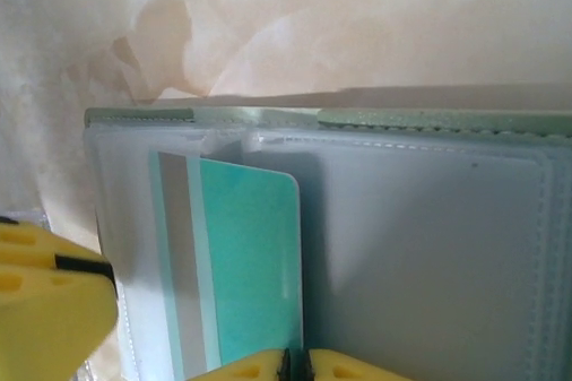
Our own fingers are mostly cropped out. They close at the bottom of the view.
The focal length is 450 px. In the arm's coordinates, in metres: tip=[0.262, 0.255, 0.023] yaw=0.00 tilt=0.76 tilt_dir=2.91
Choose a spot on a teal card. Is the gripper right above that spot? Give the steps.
Teal card: pixel (243, 266)
Spot straight below the gripper: (304, 366)
Error right in the picture ≈ -0.018 m
Error up in the picture ≈ 0.018 m
Picture right, in the arm's axes = (cos(yaw), sin(yaw)) = (cos(0.00), sin(0.00)) = (1.000, 0.000)
Picture up, in the arm's axes = (-sin(yaw), cos(yaw)) = (0.000, 1.000)
Move = error right × picture right + error up × picture up = -0.018 × (1.000, 0.000) + 0.018 × (0.000, 1.000) = (-0.018, 0.018) m
New position = tip + move = (0.262, 0.255) + (-0.018, 0.018) = (0.244, 0.273) m
Distance to move = √((-0.018)² + 0.018²) = 0.025 m
Lined up (within 0.02 m)? 0.025 ≥ 0.02, so no
